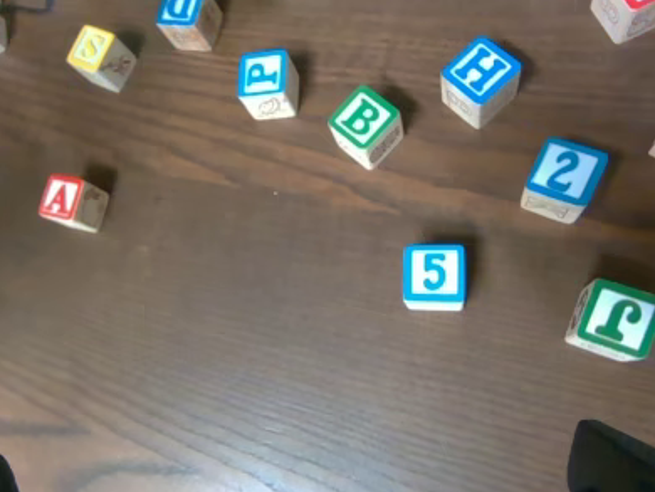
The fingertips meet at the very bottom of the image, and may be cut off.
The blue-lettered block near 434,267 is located 20 cm from the end effector's fingertips.
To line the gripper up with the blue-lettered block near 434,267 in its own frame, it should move 8 cm right and 4 cm down.
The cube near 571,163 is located 24 cm from the end effector's fingertips.
